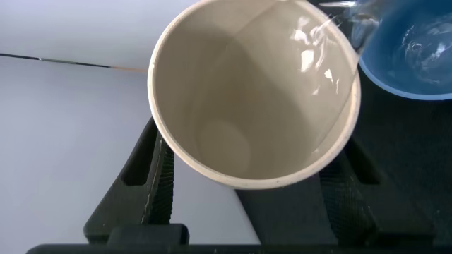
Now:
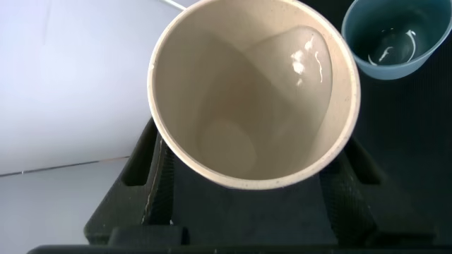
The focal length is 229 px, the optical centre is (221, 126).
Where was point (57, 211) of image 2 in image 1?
[79, 115]
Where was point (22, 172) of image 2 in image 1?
[39, 58]
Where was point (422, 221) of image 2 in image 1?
on the gripper
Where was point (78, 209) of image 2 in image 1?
[105, 119]
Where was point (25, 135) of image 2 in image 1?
out of view
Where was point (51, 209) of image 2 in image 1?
[72, 112]
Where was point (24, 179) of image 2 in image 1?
[42, 68]
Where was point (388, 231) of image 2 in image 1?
on the gripper
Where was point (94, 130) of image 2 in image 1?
[134, 16]
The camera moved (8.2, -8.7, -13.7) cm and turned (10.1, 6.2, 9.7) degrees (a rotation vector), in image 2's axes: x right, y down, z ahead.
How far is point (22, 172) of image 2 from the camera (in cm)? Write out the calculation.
Same point in image 1: (39, 58)
Lens distortion: small
Without the rotation = (39, 58) rotated by (-10.1, -6.2, -9.7) degrees = (-6, 131)
Parallax in y = 131 - 172 = -41 px
Pixels from centre = 131 - 126 = 5 px
Depth = (focal length × move down - pixels from centre × move ahead) / parallax = (229 × (-8.7) - 5 × (-13.7)) / (-41) = (-1992.3 - (-68.5)) / (-41) = -1923.8 / (-41) = 46.9 cm
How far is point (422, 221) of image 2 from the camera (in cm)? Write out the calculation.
Same point in image 1: it moves with the camera, so can't triangulate
Depth ≈ 6.5 cm
